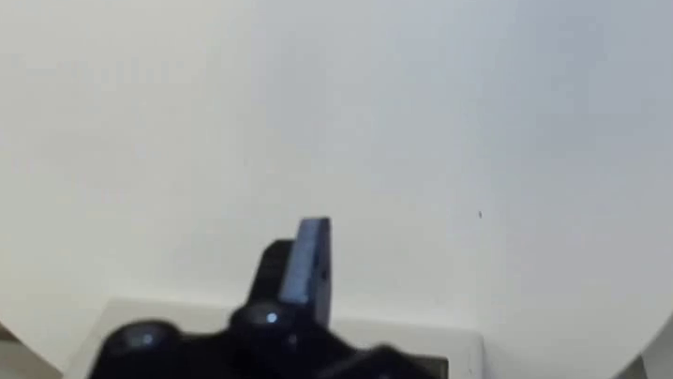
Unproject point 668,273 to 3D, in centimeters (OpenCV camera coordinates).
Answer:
(35.7, 9.0, 71.7)

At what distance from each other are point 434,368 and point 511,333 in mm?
103

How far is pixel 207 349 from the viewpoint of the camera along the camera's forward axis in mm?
117

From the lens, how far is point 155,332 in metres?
0.111

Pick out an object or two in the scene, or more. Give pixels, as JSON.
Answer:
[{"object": "round white table", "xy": [312, 64]}]

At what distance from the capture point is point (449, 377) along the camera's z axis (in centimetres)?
77.7

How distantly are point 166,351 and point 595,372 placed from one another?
31.66 inches

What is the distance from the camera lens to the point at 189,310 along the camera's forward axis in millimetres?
847

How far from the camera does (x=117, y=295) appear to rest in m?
0.881

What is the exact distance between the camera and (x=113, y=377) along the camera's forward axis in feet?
0.339

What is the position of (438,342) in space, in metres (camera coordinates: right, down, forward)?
(0.121, 0.181, 0.813)

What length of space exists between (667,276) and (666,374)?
0.348m

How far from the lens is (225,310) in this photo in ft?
2.812

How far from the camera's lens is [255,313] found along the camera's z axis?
118 mm
